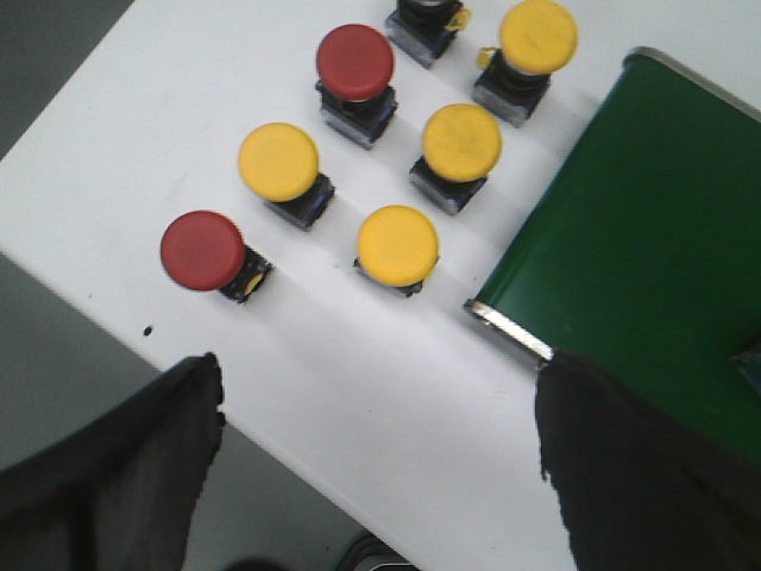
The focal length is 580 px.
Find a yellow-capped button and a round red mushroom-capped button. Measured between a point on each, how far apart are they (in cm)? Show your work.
Yellow-capped button: at (278, 157), depth ≈ 27.3 cm
Round red mushroom-capped button: at (202, 244), depth ≈ 26.8 cm
Difference across the image ≈ 5.3 cm
Depth difference = 27.3 - 26.8 = 0.5 cm
Straight-line distance = √(difference across the image² + depth difference²) = √(5.3² + 0.5²) = 5.3 cm
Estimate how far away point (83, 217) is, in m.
0.34
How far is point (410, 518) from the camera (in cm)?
32.1
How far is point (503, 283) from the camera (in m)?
0.27
